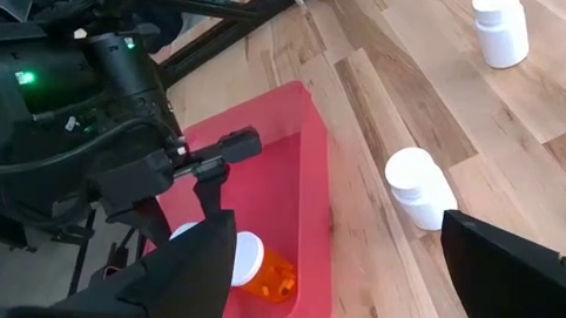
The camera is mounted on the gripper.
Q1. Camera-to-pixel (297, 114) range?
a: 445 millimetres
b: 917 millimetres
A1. a

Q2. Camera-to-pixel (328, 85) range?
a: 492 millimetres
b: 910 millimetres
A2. a

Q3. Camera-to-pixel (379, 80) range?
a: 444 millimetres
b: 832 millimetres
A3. a

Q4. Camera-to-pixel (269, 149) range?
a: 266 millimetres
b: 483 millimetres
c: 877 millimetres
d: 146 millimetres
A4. b

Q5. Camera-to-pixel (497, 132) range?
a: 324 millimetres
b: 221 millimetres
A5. a

